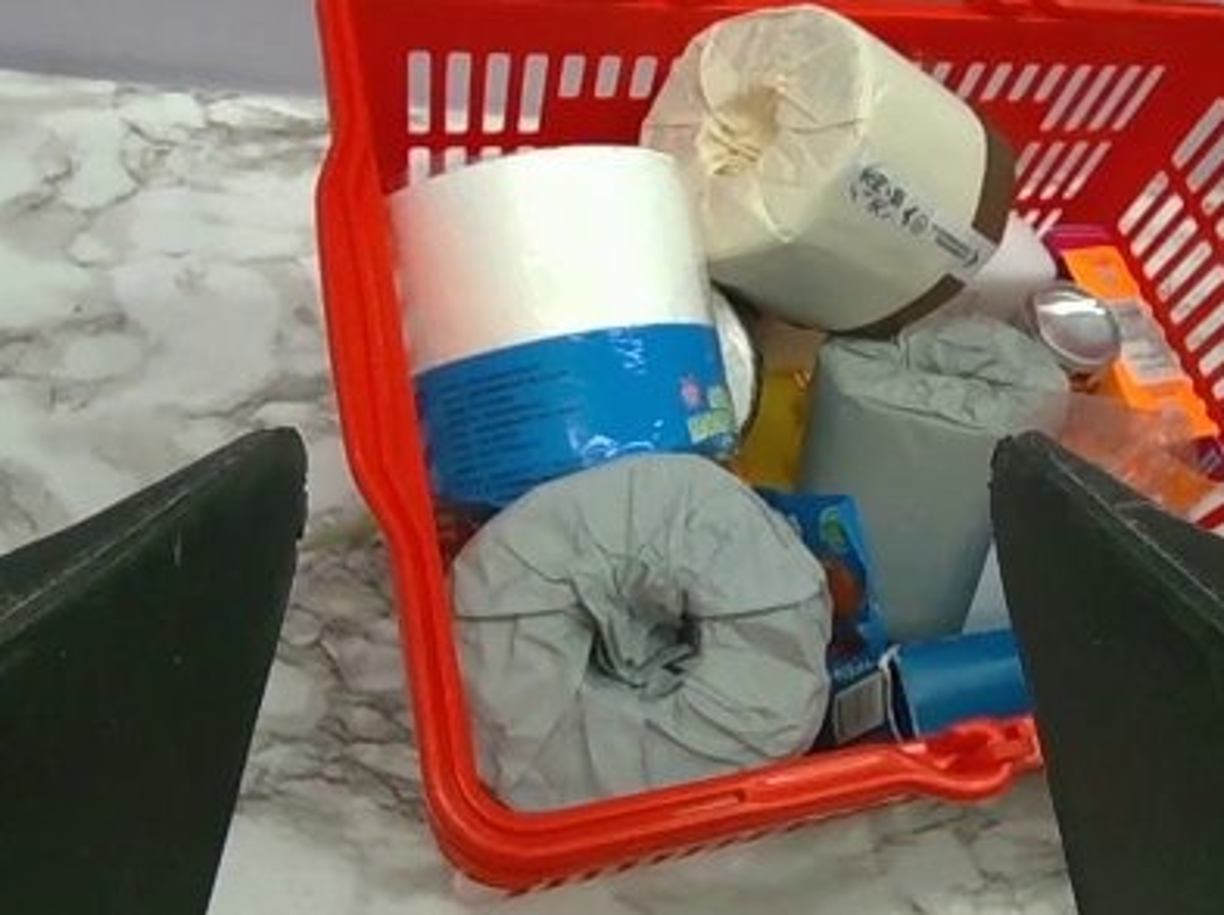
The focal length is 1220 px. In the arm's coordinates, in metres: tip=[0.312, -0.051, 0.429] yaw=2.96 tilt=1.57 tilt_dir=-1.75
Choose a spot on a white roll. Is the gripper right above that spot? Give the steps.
White roll: at (552, 281)
Where the gripper would land: (466, 863)
Offset right in the image: about 0.006 m
Offset up in the image: about 0.173 m
Image right, in the arm's axes = (cos(yaw), sin(yaw)) = (cos(2.96), sin(2.96)) = (-0.984, 0.181)
Image up, in the arm's axes = (-sin(yaw), cos(yaw)) = (-0.181, -0.984)
Move = offset right * image right + offset up * image up = 0.006 * (-0.984, 0.181) + 0.173 * (-0.181, -0.984) = (-0.037, -0.169) m
Target = tip + move = (0.312, -0.051) + (-0.037, -0.169) = (0.275, -0.220) m
Distance to move = sqrt((-0.037)^2 + (-0.169)^2) = 0.173 m
Lined up (within 0.02 m)? 0.173 >= 0.02, so no
